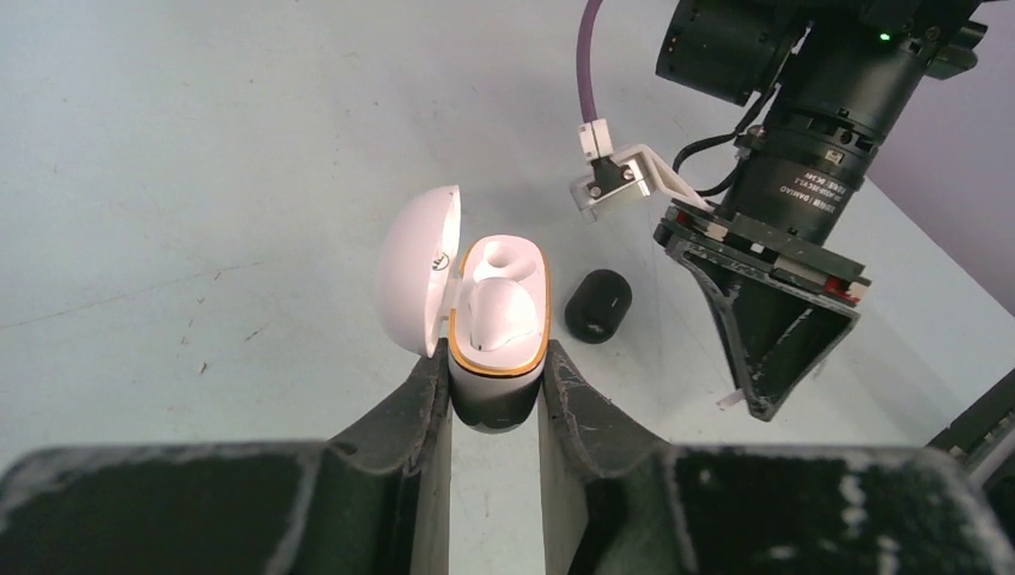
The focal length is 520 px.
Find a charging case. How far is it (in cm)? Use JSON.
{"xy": [484, 292], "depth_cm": 11.0}
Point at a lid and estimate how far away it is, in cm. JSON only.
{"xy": [420, 244], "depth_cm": 10.8}
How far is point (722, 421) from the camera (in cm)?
36.7
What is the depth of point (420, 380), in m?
0.111
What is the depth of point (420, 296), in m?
0.103
